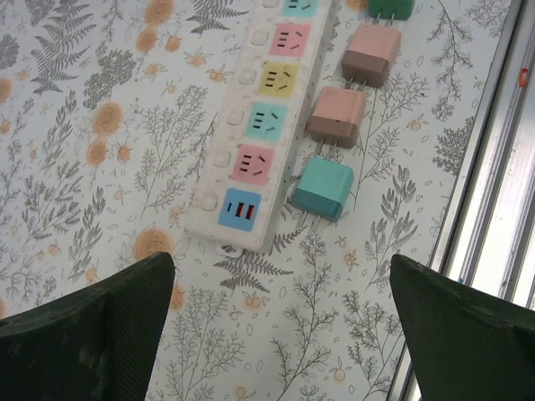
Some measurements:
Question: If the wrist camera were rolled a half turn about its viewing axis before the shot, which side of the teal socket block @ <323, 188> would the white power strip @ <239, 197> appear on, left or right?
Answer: right

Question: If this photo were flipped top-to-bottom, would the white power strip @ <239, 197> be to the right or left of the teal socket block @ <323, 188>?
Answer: left

